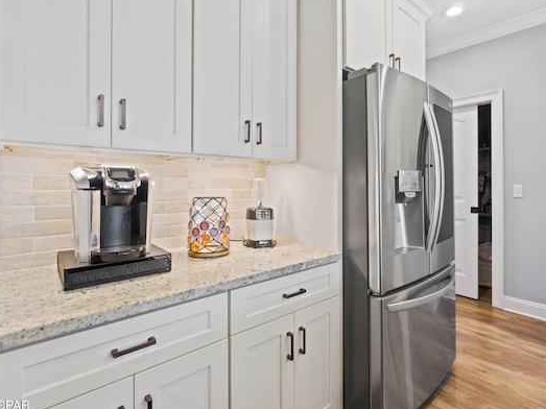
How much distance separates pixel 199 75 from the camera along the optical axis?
4.56ft

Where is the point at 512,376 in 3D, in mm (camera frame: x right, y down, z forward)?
(1564, 1122, 1965)

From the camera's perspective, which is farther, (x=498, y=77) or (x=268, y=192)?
(x=498, y=77)

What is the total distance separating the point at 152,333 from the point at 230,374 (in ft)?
1.17

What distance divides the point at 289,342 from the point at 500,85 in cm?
326

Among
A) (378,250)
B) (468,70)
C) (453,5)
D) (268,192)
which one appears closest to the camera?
(378,250)

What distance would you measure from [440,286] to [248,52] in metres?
1.67

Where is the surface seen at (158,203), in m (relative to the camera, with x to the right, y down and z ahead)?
(-0.58, 0.00, 1.62)

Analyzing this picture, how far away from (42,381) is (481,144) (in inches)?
177

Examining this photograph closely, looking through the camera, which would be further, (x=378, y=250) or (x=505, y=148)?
(x=505, y=148)

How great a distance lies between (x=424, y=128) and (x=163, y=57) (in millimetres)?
1311

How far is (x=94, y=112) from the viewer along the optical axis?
1.14 metres

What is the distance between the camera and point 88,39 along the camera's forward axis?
112 centimetres

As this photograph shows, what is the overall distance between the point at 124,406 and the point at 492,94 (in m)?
3.75

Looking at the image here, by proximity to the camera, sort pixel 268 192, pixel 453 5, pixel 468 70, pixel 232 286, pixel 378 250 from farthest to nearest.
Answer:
pixel 468 70 > pixel 453 5 > pixel 268 192 > pixel 378 250 > pixel 232 286

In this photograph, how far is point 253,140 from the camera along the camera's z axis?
1576 millimetres

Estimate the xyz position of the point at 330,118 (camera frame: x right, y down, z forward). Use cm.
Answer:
(30, -45, 160)

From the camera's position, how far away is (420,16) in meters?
2.14

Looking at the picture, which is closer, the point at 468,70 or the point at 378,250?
the point at 378,250

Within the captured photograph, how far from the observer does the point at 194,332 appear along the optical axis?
1062 millimetres

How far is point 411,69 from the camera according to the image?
6.85ft

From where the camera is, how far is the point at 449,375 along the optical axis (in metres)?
2.01

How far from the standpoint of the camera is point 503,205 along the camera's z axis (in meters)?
2.98
